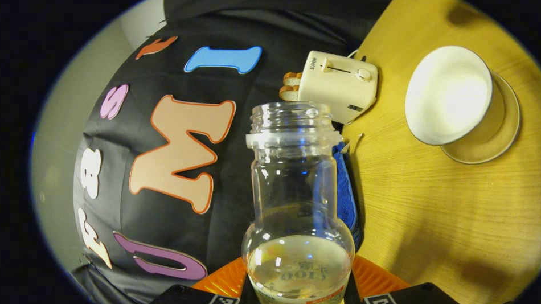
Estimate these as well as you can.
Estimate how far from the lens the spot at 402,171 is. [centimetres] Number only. 17.8
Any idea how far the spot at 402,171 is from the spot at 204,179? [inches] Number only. 17.4
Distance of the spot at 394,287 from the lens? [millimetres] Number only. 55
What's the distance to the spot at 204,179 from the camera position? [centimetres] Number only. 46.1
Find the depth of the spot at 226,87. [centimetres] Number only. 52.7
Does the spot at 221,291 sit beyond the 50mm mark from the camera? yes
